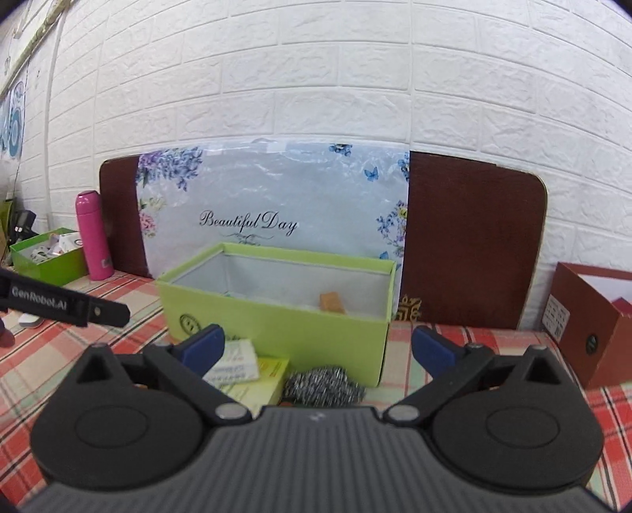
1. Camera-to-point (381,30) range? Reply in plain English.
Maybe 32.9 cm.
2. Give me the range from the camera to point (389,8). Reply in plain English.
It's roughly 31.2 cm from the lens.
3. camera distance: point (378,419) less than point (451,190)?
Yes
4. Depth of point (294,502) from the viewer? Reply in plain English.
Around 3.3 cm.
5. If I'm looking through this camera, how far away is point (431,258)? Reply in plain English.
39.3 cm or so.
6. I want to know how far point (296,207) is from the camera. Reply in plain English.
Point (296,207) sits about 42.1 cm away.
